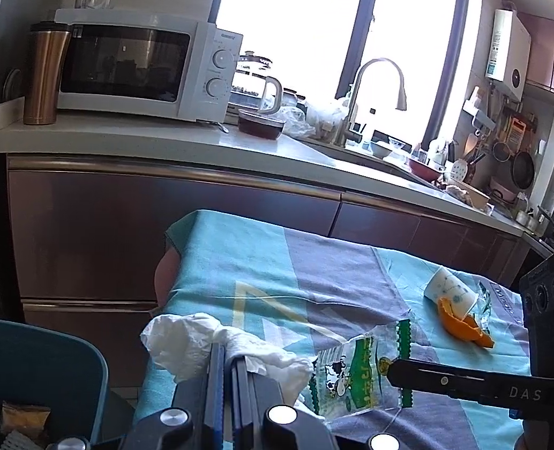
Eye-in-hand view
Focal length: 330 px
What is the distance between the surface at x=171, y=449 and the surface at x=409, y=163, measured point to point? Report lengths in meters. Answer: about 1.510 meters
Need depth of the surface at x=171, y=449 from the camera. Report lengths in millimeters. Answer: about 63 millimeters
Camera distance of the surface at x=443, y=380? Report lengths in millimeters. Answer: about 173 millimeters
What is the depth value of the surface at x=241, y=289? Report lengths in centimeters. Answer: about 33.2 centimeters
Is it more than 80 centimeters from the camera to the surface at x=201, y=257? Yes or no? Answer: no
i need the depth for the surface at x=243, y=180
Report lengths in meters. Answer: about 0.660 meters
